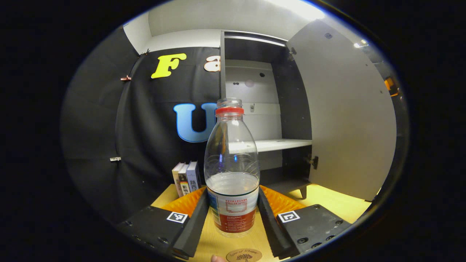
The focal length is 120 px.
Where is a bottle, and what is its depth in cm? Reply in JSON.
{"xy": [232, 171], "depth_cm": 9.9}
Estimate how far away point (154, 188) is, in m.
0.667
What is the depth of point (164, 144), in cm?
70.3
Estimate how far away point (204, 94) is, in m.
0.788
